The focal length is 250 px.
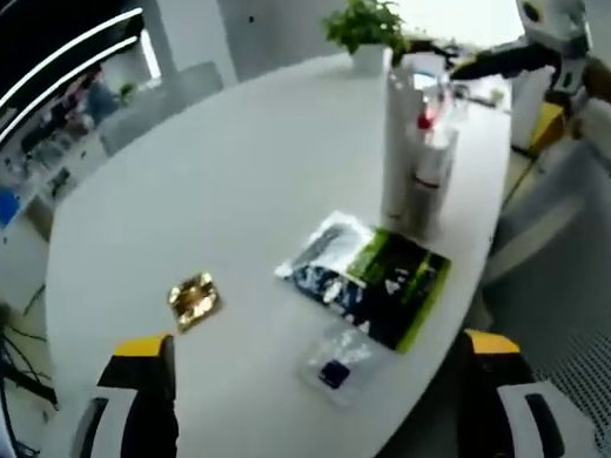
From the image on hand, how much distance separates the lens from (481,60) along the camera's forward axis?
0.603 ft

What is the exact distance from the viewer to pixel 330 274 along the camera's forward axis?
0.259m

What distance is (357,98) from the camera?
63.6cm

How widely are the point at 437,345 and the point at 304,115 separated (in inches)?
22.37

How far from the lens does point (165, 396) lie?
61 mm

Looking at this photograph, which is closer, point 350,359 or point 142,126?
point 350,359

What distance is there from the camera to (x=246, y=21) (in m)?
2.217

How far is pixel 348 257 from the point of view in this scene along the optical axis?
0.269m

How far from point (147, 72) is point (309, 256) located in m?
5.456

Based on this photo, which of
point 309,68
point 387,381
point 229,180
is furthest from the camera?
point 309,68

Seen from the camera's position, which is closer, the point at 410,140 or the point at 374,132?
the point at 410,140

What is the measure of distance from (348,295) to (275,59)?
3.136 meters

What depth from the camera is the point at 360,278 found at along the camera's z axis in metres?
0.248

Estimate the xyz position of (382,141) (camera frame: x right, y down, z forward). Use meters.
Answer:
(0.144, -0.165, 0.435)

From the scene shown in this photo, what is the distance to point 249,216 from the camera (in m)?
0.347

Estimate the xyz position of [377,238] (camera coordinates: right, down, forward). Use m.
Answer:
(0.083, 0.011, 0.278)

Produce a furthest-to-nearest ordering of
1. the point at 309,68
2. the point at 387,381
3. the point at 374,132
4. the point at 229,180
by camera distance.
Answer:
the point at 309,68
the point at 374,132
the point at 229,180
the point at 387,381

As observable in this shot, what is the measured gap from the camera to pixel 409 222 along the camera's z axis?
25.4cm

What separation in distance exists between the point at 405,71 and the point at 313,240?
0.209 m

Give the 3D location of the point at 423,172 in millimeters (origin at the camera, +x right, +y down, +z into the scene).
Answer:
(109, -53, 210)

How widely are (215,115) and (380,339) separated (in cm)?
81.4

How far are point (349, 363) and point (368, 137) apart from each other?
1.311 ft

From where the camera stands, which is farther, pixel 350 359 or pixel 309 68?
pixel 309 68
